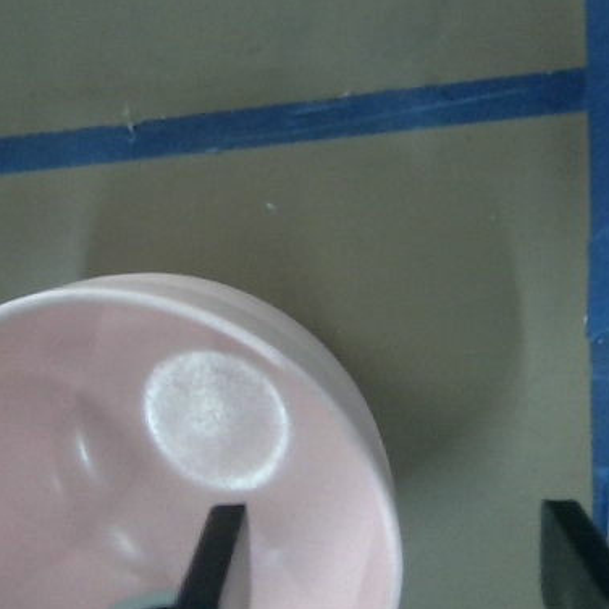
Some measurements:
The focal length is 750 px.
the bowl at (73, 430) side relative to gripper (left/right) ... Left.
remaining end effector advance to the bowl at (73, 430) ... 5.4 centimetres.
